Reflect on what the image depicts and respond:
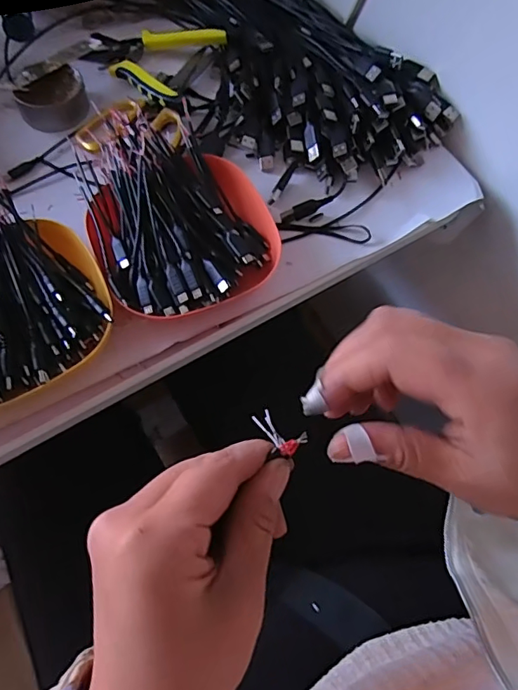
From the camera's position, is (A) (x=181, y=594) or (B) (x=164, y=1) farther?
(B) (x=164, y=1)

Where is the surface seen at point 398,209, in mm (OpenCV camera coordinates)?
(123, -120, 448)

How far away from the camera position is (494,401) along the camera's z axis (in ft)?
0.61

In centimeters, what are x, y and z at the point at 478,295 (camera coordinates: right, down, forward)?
(23.7, -5.4, 54.6)

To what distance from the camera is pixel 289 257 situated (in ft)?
1.38

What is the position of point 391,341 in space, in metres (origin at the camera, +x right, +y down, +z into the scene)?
(0.052, -0.001, 0.198)

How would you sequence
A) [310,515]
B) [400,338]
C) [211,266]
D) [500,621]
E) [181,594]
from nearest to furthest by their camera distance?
[181,594] < [400,338] < [500,621] < [211,266] < [310,515]

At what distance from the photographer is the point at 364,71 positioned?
461 millimetres

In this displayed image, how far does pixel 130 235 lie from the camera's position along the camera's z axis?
15.26 inches

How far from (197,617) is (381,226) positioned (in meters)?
0.35

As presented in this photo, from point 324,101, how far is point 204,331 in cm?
23.7

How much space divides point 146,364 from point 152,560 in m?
0.22

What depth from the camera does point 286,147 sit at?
1.519ft

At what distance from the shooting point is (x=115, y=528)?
0.613 feet

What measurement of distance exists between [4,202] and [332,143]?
27.5 cm

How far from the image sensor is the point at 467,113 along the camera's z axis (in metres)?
0.46

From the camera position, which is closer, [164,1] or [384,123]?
[384,123]

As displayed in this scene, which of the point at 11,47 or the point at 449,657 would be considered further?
the point at 11,47

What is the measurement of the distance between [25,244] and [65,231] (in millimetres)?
31

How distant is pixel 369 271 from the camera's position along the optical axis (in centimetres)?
71.5

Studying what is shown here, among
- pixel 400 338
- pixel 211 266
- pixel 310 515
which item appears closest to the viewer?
pixel 400 338

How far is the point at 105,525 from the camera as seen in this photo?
19.1 centimetres

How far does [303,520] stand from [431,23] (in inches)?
17.23
